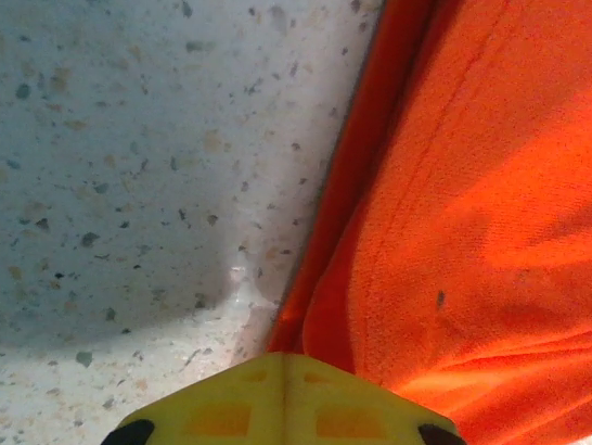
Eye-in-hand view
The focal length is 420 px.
- Guess how far the spot at (231, 194) is from the lens. No need to be exact.
- 88 mm
- How far into the scene is the spot at (56, 219), counting from the camera? No need to be exact.
- 73 mm
- Is the spot at (463, 118) nearer the camera than the spot at (98, 48), or is it the reverse?
- The spot at (98, 48)
- How far is the spot at (531, 154) from me, looking through this camera? No need to be exact.
- 122 mm
- Say the depth of the spot at (510, 145). No need to be exact.
- 115 mm
